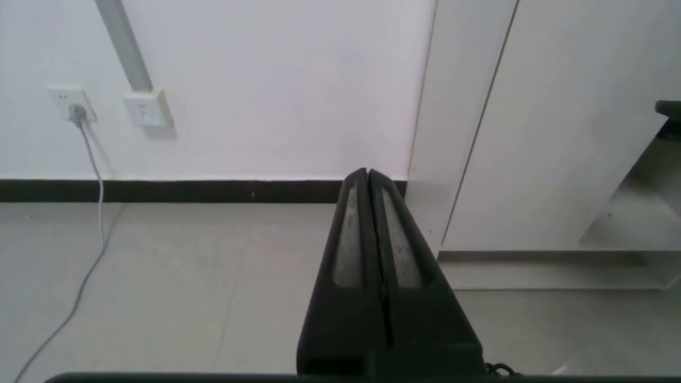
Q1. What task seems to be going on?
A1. No clear task is under way, as the gripper isn't holding or touching anything.

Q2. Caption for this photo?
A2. Black gripper facing a white wall

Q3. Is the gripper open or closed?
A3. The gripper is closed, with its two fingers together.

Q4. How far off is the cabinet at pixel <553, 127> from whoever took this picture? Measure in cm. Just the number.
A4. 47.3

Q5. camera to the point at <70, 53> distance pls
Measure in cm. Just the number.
A5. 66.1

